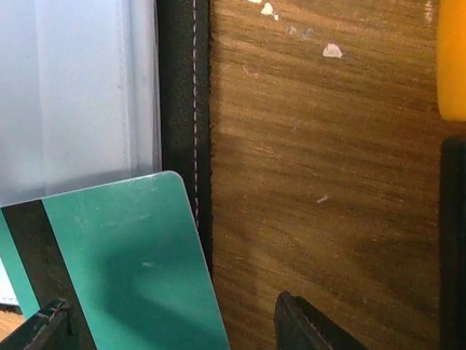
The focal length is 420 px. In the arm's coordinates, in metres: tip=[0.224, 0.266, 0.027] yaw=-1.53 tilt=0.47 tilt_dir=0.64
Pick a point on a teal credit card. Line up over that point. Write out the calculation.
Teal credit card: pixel (114, 248)
Spot straight below the gripper: (182, 315)
Gap right in the picture ≈ -0.015 m
Gap up in the picture ≈ 0.017 m
Picture right, in the arm's axes = (cos(yaw), sin(yaw)) = (cos(-1.53), sin(-1.53)) = (0.041, -0.999)
Picture up, in the arm's axes = (-sin(yaw), cos(yaw)) = (0.999, 0.041)
Move = gap right * picture right + gap up * picture up = -0.015 * (0.041, -0.999) + 0.017 * (0.999, 0.041) = (0.016, 0.016) m
Goal = tip + move = (0.224, 0.266) + (0.016, 0.016) = (0.240, 0.282) m
Length of the move = sqrt(0.016^2 + 0.016^2) = 0.023 m
Lined up already (within 0.02 m)? 0.023 >= 0.02, so no
